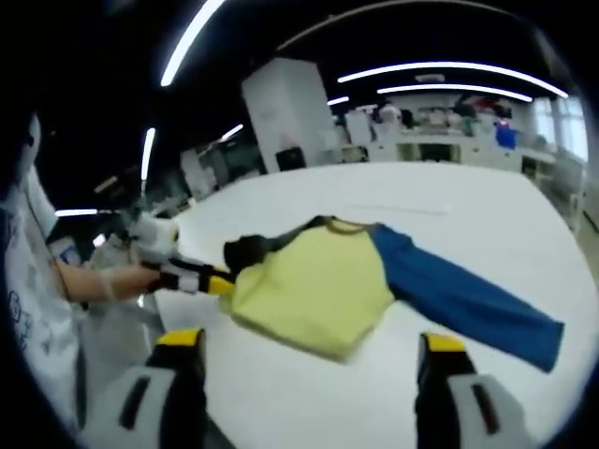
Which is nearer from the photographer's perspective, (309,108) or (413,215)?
(413,215)

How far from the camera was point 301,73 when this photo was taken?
7.757ft

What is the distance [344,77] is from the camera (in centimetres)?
357.5

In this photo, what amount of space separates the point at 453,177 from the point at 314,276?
0.705 metres

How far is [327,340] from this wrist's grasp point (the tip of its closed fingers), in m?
0.117

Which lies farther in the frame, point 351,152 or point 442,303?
point 351,152

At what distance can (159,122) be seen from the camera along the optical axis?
9.617 feet

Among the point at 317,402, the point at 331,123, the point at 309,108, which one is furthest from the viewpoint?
the point at 331,123

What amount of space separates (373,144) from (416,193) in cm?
196.7

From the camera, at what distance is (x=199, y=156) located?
4.783 metres

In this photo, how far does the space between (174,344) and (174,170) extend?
6100mm

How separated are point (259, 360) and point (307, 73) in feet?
12.262

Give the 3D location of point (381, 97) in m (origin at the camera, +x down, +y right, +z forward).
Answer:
(-4.201, 2.145, 4.339)

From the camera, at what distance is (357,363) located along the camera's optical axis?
0.191 m

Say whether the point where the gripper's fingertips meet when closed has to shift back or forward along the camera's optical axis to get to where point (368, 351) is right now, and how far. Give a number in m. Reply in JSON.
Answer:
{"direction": "forward", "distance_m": 0.072}

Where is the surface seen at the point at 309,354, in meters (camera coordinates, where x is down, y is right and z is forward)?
(0.143, 0.002, 0.217)

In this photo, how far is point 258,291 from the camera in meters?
0.326

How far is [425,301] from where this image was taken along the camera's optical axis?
0.221 meters

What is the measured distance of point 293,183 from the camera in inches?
41.28

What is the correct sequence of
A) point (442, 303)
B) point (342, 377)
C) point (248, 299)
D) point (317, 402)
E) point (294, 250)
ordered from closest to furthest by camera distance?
1. point (317, 402)
2. point (342, 377)
3. point (442, 303)
4. point (248, 299)
5. point (294, 250)

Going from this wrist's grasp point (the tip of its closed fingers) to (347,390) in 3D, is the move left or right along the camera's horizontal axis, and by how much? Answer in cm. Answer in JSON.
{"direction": "right", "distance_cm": 3.1}

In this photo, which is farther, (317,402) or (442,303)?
(442,303)

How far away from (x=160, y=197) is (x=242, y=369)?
5.921m

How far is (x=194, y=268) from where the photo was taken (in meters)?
0.311

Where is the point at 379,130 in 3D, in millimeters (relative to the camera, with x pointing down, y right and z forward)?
(-1407, 908, 2099)

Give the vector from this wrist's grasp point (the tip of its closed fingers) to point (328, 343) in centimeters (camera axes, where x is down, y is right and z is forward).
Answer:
(7.1, 1.4, 8.9)

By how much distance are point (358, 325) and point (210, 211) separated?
1125 mm
